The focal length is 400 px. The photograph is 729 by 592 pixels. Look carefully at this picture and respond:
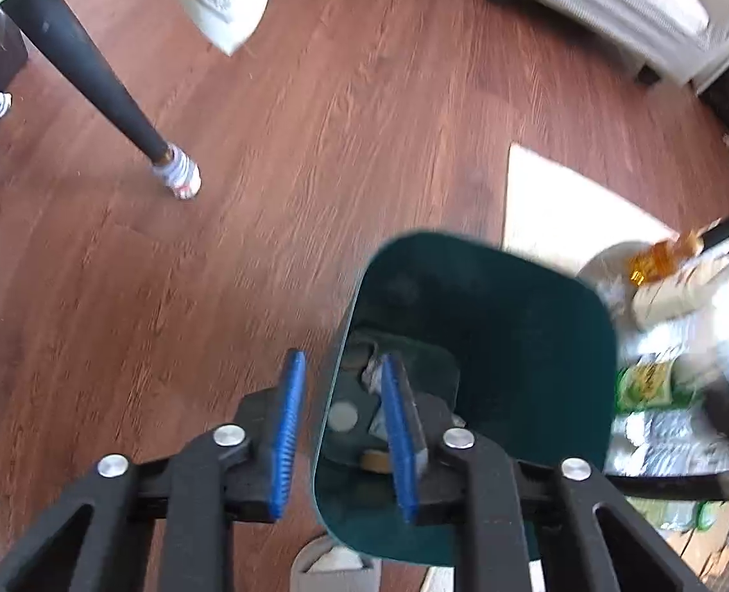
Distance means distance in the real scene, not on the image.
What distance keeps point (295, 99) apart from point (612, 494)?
67.4 centimetres

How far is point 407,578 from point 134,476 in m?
0.535

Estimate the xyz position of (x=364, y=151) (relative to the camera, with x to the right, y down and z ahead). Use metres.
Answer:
(0.001, -0.227, 0.594)

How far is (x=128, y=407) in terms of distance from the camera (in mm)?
436

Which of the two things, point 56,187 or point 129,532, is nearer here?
point 129,532

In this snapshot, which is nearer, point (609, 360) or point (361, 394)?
point (609, 360)

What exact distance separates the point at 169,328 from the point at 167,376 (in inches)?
2.52

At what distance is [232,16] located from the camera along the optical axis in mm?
233

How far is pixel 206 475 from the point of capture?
6.8cm

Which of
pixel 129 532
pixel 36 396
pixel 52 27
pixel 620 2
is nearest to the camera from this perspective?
pixel 129 532

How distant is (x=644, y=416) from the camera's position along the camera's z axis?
0.414m

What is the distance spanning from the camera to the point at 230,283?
19.87 inches

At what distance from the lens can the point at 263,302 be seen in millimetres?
507

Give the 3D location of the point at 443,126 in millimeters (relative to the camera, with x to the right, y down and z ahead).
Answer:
(142, -296, 639)

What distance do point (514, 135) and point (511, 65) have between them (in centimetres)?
22.1

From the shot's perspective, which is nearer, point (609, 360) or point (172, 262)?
point (609, 360)

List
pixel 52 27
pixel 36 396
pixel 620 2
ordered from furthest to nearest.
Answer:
1. pixel 620 2
2. pixel 36 396
3. pixel 52 27

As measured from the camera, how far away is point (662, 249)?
1.362ft

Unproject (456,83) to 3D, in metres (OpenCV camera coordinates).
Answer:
(0.186, -0.410, 0.676)

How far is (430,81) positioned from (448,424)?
0.732 metres

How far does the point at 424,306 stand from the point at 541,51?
0.816m

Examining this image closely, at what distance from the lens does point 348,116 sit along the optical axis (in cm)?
60.7

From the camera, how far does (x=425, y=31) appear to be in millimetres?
709
